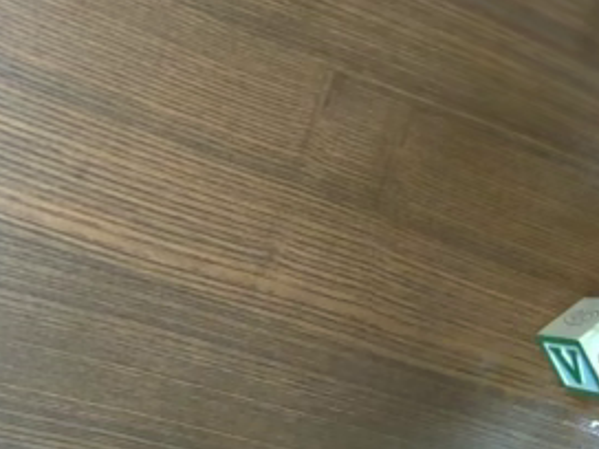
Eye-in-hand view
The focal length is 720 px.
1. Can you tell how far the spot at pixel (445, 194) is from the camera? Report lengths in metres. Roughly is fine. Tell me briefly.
0.30 metres, roughly.
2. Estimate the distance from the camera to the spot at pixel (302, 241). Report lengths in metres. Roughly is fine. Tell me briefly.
0.28 metres or so.
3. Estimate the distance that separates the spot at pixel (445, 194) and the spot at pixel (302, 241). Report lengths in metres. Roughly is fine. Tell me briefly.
approx 0.07 metres
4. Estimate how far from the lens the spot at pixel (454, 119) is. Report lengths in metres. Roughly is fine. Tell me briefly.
The spot at pixel (454, 119) sits about 0.31 metres away.
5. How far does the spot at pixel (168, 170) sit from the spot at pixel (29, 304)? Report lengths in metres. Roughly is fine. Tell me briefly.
My estimate is 0.07 metres.
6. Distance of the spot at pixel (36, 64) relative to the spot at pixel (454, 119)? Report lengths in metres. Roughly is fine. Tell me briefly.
0.17 metres or so.
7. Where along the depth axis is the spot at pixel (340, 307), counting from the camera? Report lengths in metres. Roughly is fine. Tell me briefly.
Close to 0.28 metres.
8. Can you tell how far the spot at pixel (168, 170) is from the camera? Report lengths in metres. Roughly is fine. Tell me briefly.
0.27 metres from the camera.
